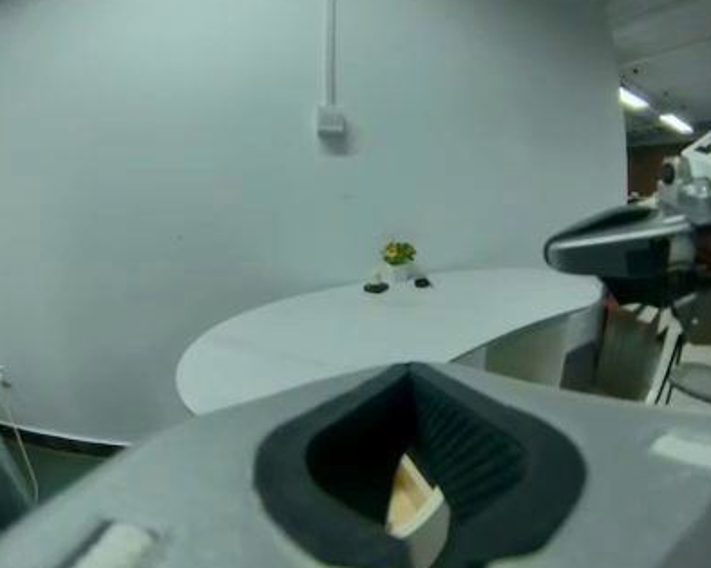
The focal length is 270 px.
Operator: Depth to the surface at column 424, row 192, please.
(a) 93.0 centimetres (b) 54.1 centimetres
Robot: (a)
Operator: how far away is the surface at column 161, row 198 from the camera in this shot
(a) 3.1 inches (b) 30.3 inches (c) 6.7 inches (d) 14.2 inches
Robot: (b)
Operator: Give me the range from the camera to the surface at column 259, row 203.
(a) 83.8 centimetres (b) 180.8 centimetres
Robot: (a)
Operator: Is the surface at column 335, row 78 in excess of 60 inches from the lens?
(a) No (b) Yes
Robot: (a)
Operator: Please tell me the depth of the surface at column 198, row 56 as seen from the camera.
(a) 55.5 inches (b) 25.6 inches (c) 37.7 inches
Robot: (b)
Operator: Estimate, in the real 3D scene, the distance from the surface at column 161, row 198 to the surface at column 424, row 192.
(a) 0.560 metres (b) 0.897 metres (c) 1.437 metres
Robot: (b)
